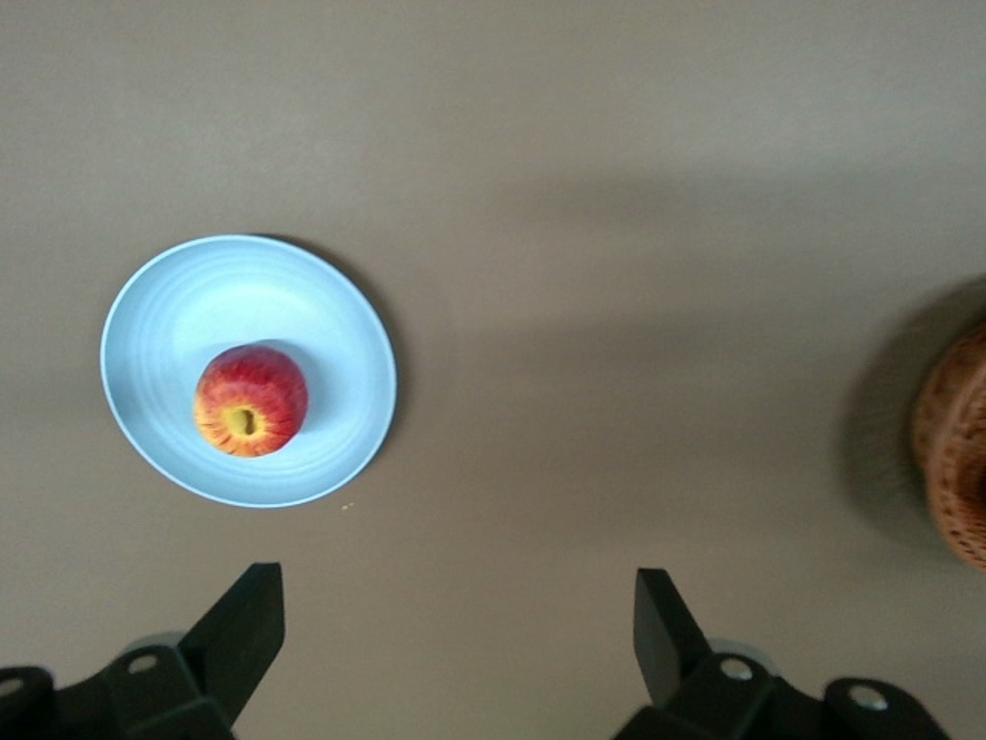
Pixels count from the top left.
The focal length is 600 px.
Q1. depth of the apple
Tell me briefly.
A1. 14.7 inches from the camera.

Q2. From the tips of the fingers, how far is it to the blue plate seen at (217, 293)? Tell me briefly.
A2. Close to 12.9 inches.

Q3. What is the two-direction offset between the gripper axis and the apple? Answer in a sentence.
A3. Go 5.7 inches to the left and 1.3 inches up.

